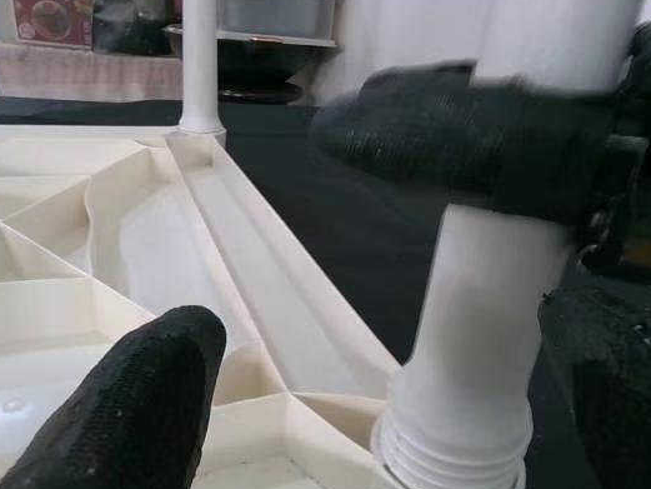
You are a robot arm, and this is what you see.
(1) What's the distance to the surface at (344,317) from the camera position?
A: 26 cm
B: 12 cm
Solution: A
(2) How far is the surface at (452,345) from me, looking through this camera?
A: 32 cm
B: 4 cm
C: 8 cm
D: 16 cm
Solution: D
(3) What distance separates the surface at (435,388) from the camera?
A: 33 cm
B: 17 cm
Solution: B
